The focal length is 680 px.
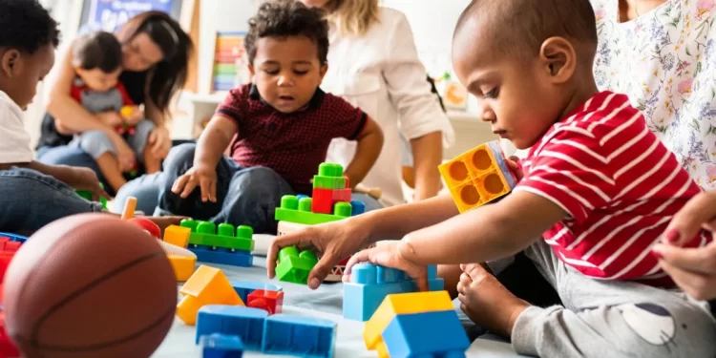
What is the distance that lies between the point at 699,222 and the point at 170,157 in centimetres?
140

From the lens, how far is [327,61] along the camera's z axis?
7.12ft

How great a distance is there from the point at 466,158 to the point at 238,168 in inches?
37.6

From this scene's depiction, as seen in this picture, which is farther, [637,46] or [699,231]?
[637,46]

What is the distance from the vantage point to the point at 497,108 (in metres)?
0.91

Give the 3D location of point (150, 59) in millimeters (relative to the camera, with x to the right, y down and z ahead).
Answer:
(-907, -521, 2986)

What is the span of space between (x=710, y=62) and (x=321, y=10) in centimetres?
122

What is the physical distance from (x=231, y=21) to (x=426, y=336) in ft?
11.2

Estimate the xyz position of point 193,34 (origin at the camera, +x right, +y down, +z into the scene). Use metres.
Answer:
(-0.93, -0.81, 3.86)

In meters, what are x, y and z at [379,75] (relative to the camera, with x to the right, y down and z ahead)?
(0.07, -0.34, 2.26)

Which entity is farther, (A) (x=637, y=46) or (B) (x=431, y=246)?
(A) (x=637, y=46)

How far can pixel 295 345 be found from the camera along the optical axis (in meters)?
0.80

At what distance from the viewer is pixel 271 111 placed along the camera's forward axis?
6.22 ft

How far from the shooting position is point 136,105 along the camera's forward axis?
303 centimetres

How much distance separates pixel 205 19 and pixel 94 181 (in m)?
2.36

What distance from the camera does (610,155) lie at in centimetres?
80

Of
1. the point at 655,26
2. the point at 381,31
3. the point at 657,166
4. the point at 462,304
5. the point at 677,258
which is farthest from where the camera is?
the point at 381,31

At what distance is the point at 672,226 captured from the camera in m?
0.71

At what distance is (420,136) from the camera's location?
2316 millimetres

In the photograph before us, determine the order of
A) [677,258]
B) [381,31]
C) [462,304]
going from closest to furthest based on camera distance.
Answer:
[677,258] < [462,304] < [381,31]

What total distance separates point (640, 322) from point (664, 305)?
35 millimetres

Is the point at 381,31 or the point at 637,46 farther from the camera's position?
the point at 381,31

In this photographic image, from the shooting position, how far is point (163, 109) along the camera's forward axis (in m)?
3.07
